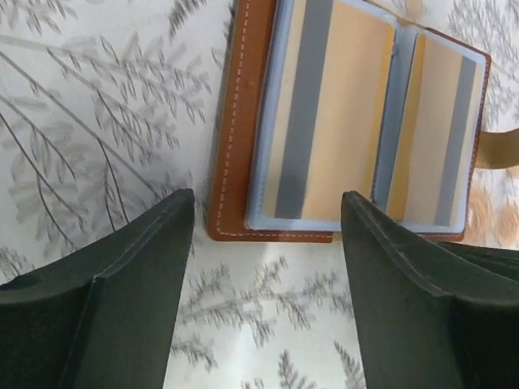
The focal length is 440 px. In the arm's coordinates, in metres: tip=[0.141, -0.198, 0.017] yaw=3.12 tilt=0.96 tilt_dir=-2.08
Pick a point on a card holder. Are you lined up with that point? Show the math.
Card holder: at (245, 111)
Spot straight below the gripper: (255, 198)
Error right in the image ≈ -0.002 m
Error up in the image ≈ 0.031 m
Image right, in the arm's axes = (cos(yaw), sin(yaw)) = (cos(3.12), sin(3.12)) = (-1.000, 0.022)
Image up, in the arm's axes = (-sin(yaw), cos(yaw)) = (-0.022, -1.000)
Move = error right × image right + error up × image up = -0.002 × (-1.000, 0.022) + 0.031 × (-0.022, -1.000) = (0.001, -0.031) m
Goal = tip + move = (0.141, -0.198) + (0.001, -0.031) = (0.142, -0.229) m
Length of the move = √(0.001² + (-0.031)²) = 0.031 m
Lined up (within 0.02 m)? 0.031 ≥ 0.02, so no
